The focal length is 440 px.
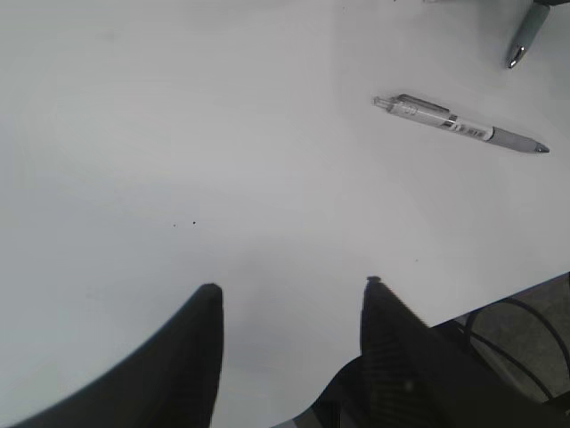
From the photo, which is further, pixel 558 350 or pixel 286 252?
pixel 558 350

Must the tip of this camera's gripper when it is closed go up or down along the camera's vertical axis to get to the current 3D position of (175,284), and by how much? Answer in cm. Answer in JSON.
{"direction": "down", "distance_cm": 2.5}

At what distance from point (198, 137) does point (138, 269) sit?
9.5 cm

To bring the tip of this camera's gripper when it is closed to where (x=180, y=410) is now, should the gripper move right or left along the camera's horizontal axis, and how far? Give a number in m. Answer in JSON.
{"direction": "left", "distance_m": 0.021}

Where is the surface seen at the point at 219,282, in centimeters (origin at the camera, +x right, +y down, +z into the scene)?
(-4.5, 5.6, 29.9)

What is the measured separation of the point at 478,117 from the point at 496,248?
0.339 ft

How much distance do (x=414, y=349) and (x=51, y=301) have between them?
26.0 cm

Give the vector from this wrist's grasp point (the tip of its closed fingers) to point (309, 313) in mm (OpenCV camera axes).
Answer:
(15, 50, 193)

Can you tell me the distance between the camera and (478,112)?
341mm

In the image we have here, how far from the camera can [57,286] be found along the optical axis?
0.910ft

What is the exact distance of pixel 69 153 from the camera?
0.277 m

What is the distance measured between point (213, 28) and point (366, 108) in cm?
12.0

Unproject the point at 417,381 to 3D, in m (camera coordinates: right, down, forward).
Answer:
(0.022, 0.031, 0.075)

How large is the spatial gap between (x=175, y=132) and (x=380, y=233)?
0.163 meters

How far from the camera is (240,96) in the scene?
299 mm

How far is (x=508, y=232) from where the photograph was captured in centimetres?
35.0

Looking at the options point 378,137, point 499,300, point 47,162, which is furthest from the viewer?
point 499,300

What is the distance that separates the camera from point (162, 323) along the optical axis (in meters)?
0.291

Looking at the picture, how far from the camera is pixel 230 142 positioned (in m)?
0.299

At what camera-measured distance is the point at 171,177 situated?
291 millimetres

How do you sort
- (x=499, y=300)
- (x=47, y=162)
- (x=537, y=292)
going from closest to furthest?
(x=47, y=162) → (x=499, y=300) → (x=537, y=292)

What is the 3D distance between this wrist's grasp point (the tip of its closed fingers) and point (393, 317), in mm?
33

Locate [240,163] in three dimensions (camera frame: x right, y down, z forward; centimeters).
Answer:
(-3.1, -2.5, 30.0)

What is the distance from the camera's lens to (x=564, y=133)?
0.359m

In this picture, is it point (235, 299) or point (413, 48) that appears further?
point (413, 48)

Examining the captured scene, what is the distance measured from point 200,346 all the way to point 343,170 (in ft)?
0.777
